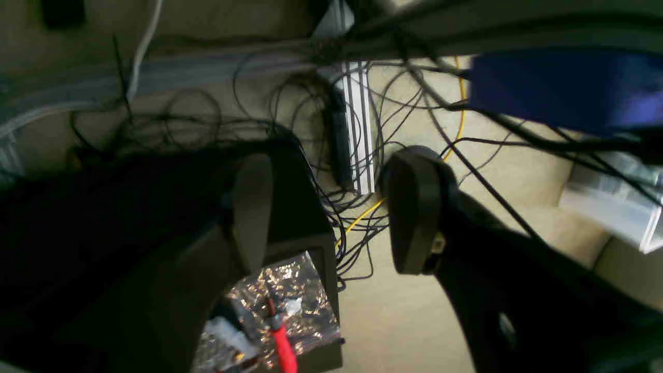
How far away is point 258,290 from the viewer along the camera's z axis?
34.1cm

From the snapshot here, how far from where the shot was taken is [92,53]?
0.443 m

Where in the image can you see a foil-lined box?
[290, 295]

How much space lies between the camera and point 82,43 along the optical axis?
436 millimetres

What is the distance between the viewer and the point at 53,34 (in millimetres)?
424

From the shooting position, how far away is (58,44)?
0.429m

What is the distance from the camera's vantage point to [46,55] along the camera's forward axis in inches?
16.94

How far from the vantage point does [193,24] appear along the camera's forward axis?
1.546 ft
